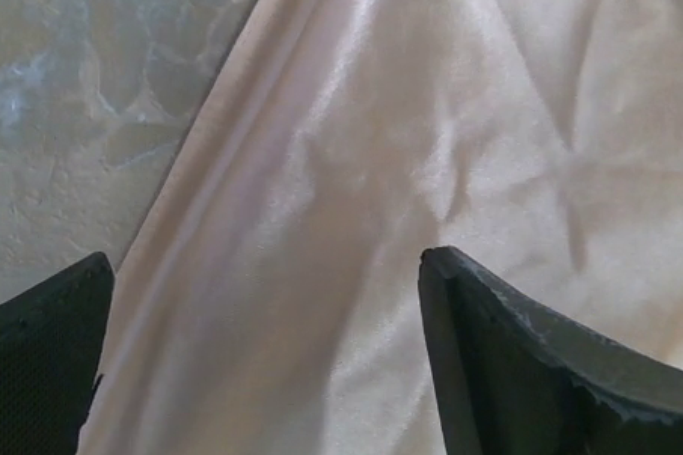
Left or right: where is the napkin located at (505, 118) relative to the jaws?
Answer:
right
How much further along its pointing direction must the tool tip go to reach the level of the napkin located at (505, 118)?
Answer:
56 mm
